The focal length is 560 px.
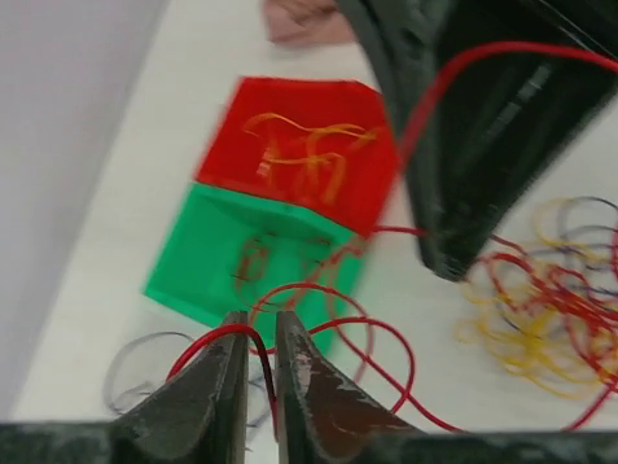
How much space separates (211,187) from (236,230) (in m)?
0.06

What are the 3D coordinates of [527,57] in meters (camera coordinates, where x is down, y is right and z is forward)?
(-0.050, 0.062, 0.167)

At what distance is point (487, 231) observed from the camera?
0.19 metres

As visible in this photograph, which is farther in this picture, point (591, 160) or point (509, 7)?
point (591, 160)

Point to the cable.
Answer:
(332, 290)

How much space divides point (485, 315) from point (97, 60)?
0.62 meters

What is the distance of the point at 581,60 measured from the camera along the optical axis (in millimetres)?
167

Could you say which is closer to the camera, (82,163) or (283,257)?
(283,257)

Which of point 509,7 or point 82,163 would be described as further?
point 82,163

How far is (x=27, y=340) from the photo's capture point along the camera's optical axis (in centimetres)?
70.0

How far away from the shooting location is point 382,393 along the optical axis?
45.9 cm

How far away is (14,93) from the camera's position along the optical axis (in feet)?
2.20

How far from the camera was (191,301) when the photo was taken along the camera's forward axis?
1.781 ft

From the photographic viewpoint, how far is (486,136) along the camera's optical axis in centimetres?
17.4

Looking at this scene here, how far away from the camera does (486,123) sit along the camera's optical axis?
0.17m

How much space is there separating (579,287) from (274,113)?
0.33 meters

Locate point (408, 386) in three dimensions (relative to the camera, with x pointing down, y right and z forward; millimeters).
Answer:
(124, 79, 451)

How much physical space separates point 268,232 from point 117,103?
0.38 meters
